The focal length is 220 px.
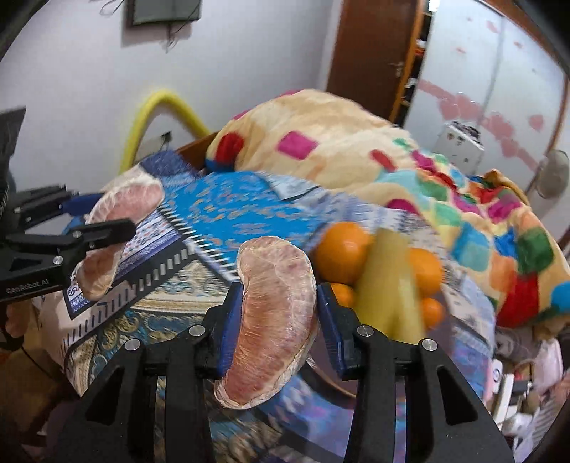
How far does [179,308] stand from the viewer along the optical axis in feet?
0.62

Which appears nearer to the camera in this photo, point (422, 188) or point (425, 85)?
point (422, 188)

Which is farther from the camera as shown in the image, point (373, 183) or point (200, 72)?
point (200, 72)

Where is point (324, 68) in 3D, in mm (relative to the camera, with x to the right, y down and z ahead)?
(545, -2001, 2024)

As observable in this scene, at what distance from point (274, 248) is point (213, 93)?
57.92 inches

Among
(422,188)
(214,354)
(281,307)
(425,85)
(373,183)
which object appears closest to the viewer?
(214,354)

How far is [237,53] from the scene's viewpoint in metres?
1.10

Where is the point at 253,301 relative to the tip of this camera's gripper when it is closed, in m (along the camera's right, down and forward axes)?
(-0.014, -0.002, -0.018)

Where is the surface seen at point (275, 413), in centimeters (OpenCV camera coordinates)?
(-0.2, 14.0, 13.3)

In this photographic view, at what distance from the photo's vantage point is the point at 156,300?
18.8cm

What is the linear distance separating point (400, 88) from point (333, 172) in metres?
1.62

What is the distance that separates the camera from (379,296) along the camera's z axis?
0.15 meters

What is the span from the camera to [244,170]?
0.58 m

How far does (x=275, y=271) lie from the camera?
0.394 ft

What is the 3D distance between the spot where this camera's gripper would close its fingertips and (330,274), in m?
0.09

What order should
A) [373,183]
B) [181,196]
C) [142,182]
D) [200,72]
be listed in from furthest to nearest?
[200,72]
[373,183]
[181,196]
[142,182]

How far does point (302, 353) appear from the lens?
102 millimetres

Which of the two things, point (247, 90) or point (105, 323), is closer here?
point (105, 323)

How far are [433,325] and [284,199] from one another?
0.33 metres

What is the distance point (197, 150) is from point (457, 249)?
762 mm

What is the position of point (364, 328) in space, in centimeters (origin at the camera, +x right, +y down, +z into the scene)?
(3.4, 3.6, 7.6)

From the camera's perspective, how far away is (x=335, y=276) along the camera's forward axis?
197mm

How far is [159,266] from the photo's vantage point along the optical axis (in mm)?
217

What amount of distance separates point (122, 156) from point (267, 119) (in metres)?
0.85

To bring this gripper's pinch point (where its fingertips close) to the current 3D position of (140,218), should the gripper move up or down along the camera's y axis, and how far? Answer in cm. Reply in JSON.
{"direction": "up", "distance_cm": 5.0}

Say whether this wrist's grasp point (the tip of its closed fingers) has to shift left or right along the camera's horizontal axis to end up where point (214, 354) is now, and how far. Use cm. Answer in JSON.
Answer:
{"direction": "left", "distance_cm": 2.4}

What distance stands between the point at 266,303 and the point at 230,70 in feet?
5.24
